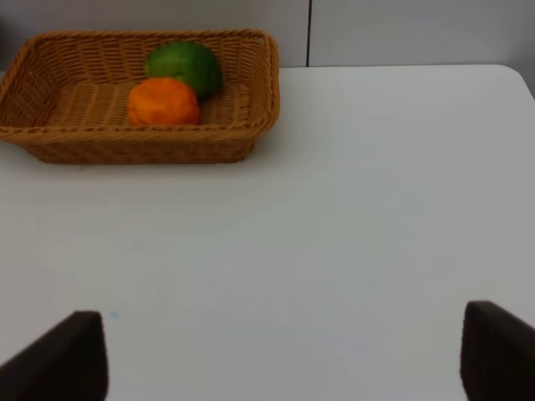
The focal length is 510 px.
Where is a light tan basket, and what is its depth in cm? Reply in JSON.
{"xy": [142, 146], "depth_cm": 52.3}
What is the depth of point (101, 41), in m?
0.628
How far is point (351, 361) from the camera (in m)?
0.405
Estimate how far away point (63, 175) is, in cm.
54.7
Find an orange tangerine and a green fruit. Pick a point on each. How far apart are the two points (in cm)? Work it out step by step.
Orange tangerine: pixel (164, 100), depth ≈ 54.9 cm
Green fruit: pixel (186, 67), depth ≈ 58.2 cm
Offset in the image plane ≈ 4.9 cm
Depth offset = 58.2 − 54.9 = 3.3 cm
Distance = √(offset in the image plane² + depth offset²) = √(4.9² + 3.3²) = 5.9 cm
